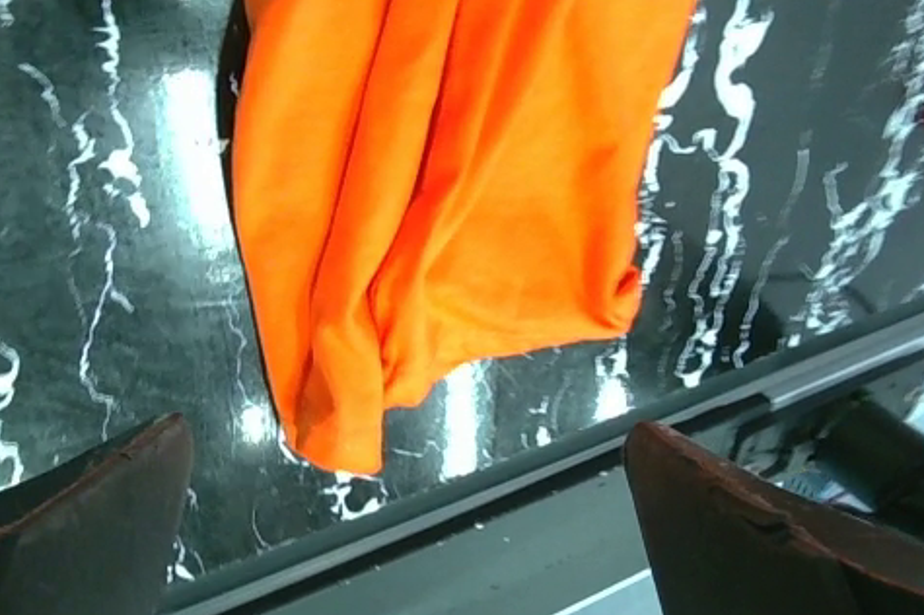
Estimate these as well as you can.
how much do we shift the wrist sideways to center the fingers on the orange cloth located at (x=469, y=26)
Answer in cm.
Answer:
right by 1.7 cm
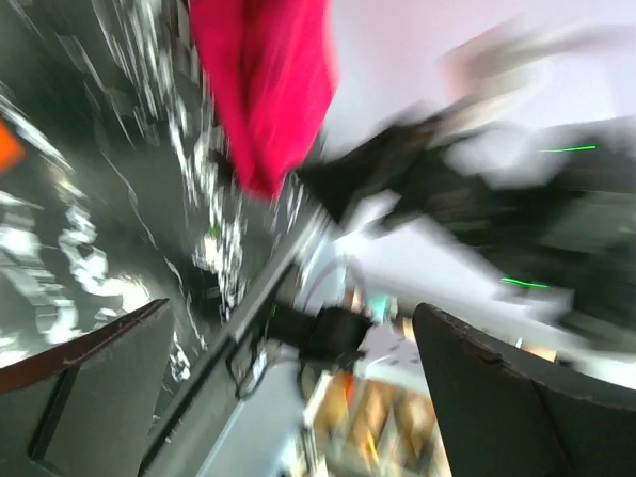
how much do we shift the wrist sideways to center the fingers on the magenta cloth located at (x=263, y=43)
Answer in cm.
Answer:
left by 3.2 cm
